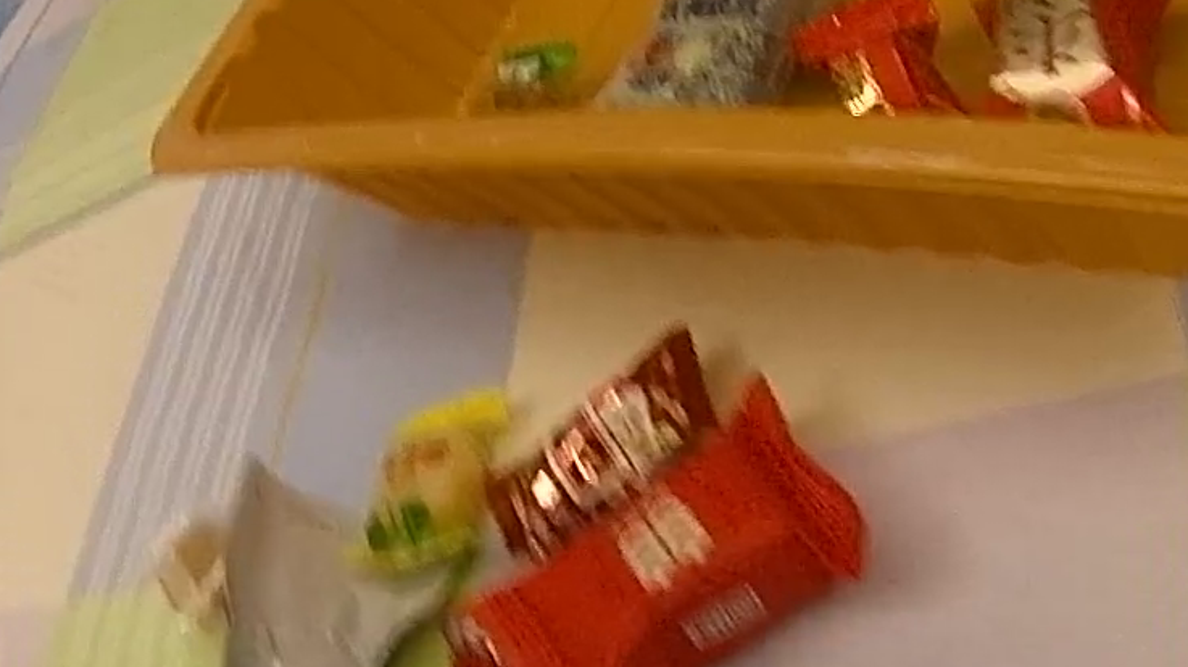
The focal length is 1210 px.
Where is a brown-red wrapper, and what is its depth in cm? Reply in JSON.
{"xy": [637, 421], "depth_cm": 22.7}
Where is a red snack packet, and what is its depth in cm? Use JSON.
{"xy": [745, 530], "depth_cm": 19.7}
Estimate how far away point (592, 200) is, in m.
0.261
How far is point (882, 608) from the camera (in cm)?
20.7
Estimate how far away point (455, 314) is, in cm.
29.2
